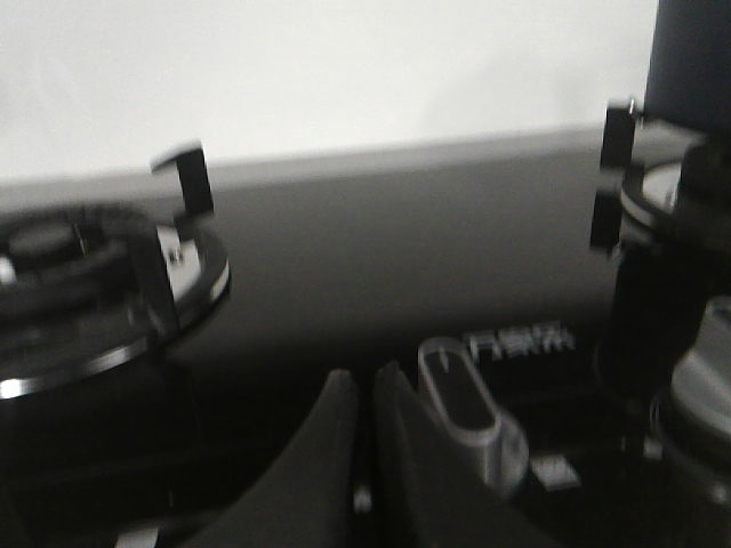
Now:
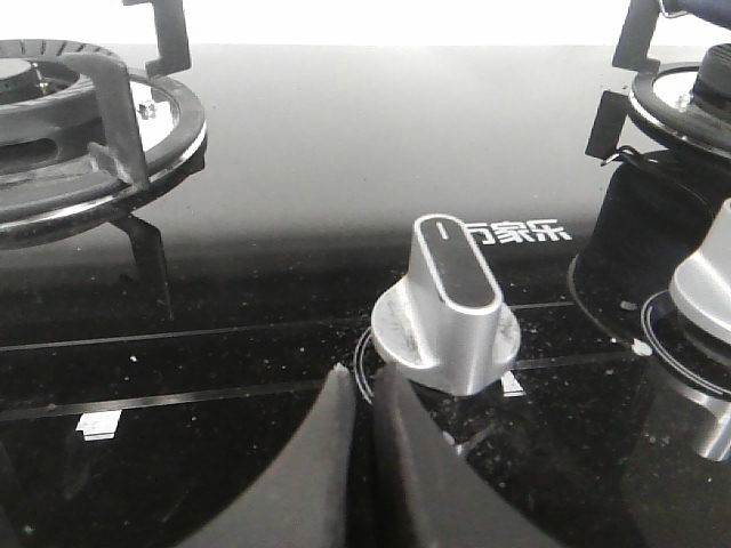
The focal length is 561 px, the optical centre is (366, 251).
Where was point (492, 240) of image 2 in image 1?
[500, 355]
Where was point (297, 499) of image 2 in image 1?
on the gripper
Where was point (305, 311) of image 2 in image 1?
hidden
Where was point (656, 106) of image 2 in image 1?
[644, 202]
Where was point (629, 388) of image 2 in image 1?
[644, 492]
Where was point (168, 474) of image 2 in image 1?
out of view
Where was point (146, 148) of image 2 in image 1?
[176, 295]
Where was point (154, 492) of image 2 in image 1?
out of view
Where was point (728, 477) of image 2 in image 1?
out of view
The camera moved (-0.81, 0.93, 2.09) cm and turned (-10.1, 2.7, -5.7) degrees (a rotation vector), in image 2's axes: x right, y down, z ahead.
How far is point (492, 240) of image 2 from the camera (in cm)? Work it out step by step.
Same point in image 1: (500, 355)
Lens distortion: small
Without the rotation = (500, 355) rotated by (10.1, -2.7, 5.7) degrees = (464, 266)
Disparity in x = 464 - 492 = -28 px
Pixels from centre = 464 - 366 = 98 px
Depth = (focal length * move right - pixels from centre * move ahead) / disparity = (561 * (-0.81) - 98 * 2.09) / (-28) = (-454.41 - 204.82) / (-28) = -659.23 / (-28) = 23.5 cm
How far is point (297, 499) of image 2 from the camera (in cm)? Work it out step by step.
Same point in image 1: it moves with the camera, so can't triangulate
Estimated depth: about 6.3 cm
